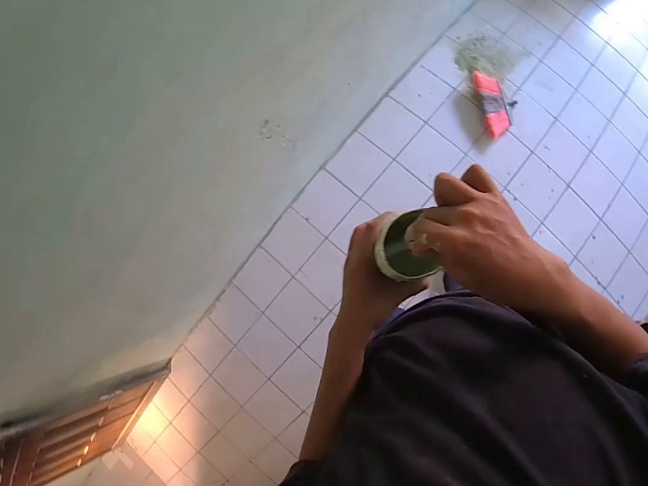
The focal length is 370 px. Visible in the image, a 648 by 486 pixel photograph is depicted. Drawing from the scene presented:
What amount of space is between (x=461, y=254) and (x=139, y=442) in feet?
7.195

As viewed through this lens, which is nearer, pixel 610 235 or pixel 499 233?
pixel 499 233

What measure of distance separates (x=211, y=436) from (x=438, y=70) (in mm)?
2055

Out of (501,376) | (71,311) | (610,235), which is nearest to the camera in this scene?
(501,376)

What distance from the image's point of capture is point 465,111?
1427 millimetres

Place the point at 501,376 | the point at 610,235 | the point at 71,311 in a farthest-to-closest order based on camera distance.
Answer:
the point at 610,235 > the point at 71,311 > the point at 501,376

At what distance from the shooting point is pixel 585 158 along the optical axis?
1.271 metres

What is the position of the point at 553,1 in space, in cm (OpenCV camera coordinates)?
(120.4, -129.2, 134.9)

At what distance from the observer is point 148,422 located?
5.569ft

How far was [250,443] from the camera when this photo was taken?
1.551 m

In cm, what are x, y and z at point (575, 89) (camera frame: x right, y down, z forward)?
(115.9, -72.1, 130.4)

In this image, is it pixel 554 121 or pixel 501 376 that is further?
pixel 554 121

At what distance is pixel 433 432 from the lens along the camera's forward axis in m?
0.242

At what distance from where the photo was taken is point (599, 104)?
1262mm

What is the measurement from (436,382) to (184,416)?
5.722 ft

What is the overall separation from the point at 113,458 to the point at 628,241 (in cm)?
310.0

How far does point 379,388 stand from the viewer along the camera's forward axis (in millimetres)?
358

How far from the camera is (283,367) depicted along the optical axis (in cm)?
153.6

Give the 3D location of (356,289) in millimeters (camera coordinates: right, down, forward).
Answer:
(40, 57, 451)

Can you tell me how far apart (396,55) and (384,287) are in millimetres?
1231

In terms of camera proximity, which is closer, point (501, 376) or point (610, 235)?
point (501, 376)

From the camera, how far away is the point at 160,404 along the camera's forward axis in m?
1.684

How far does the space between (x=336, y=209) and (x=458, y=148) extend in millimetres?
575
